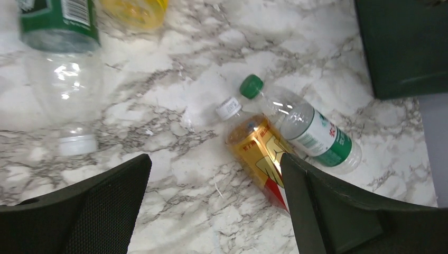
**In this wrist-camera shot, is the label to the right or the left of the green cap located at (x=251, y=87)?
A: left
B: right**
B

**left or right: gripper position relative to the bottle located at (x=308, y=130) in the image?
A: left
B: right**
A

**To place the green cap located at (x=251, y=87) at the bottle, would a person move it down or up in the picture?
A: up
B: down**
B

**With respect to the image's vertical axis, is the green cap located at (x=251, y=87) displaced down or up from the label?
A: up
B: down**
A

